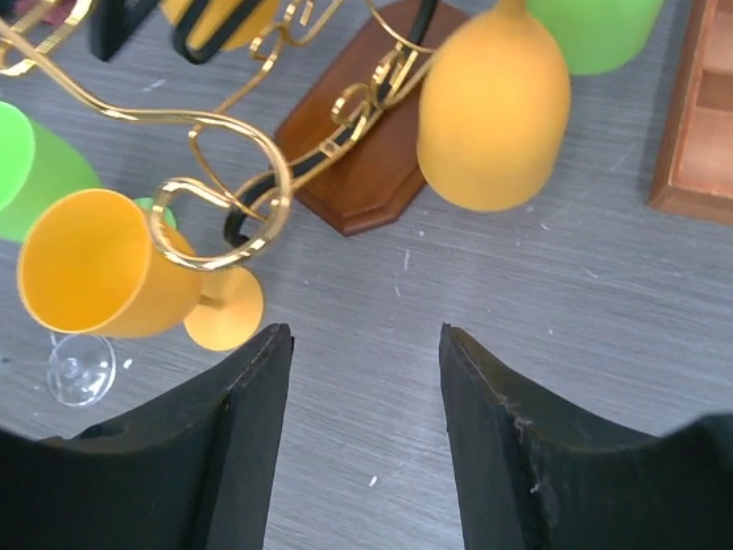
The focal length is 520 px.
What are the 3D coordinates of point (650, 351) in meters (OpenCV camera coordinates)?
(0.202, 0.054, 0.364)

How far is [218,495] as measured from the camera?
0.082 m

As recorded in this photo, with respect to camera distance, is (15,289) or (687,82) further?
(15,289)

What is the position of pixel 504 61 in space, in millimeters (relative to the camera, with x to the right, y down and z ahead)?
(62, -96, 230)

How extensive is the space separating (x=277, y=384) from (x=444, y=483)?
284 mm

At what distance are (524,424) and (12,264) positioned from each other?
0.559 m

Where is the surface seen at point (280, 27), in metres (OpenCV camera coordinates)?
(-0.055, -0.157, 0.327)

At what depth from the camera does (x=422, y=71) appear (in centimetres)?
41.0

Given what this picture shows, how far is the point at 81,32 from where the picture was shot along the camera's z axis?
1.783 ft

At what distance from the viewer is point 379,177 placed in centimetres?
42.0

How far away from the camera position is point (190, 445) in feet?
0.231

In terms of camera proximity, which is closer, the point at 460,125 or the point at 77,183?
the point at 460,125

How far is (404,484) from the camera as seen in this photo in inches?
14.96

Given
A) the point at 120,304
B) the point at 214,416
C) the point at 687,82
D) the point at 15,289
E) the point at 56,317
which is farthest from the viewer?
the point at 15,289

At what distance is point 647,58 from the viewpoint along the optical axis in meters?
0.410

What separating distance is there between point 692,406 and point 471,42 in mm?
289

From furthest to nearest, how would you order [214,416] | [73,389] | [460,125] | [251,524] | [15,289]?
[15,289] → [73,389] → [460,125] → [251,524] → [214,416]

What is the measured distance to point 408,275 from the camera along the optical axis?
0.413 metres

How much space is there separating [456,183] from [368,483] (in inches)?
9.17

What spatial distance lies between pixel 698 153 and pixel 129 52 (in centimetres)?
52.7

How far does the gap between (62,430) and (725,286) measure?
0.542 meters

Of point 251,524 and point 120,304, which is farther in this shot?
point 120,304

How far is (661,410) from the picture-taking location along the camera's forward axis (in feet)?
1.162
